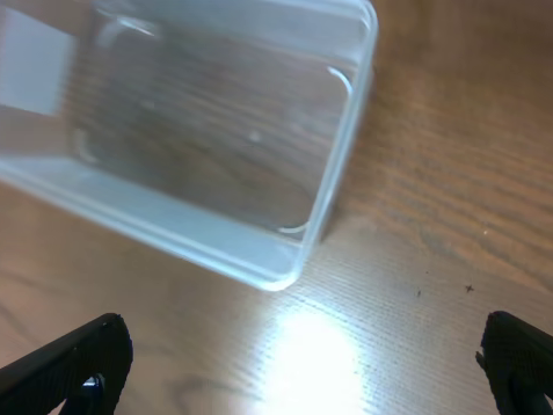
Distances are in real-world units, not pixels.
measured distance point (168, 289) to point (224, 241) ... 0.11 m
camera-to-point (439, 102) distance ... 0.29 m
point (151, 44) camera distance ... 0.37 m
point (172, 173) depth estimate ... 0.37 m
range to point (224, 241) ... 0.30 m
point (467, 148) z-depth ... 0.28 m
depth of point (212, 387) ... 0.36 m
